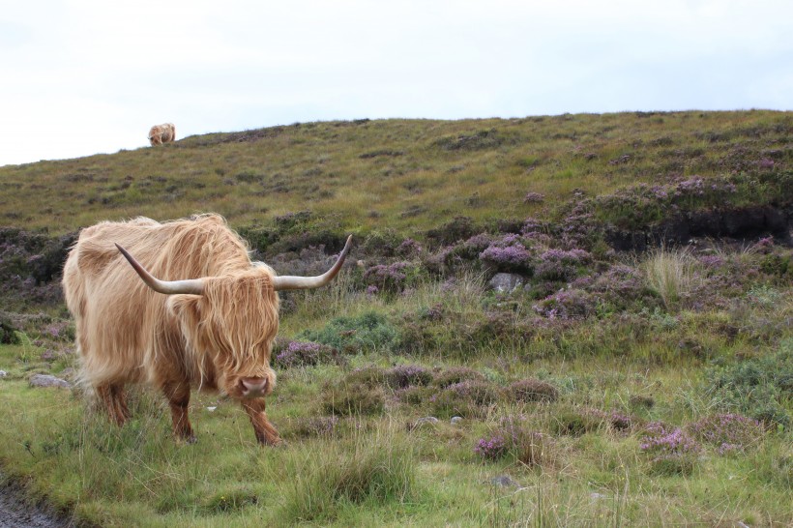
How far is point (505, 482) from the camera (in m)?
4.15
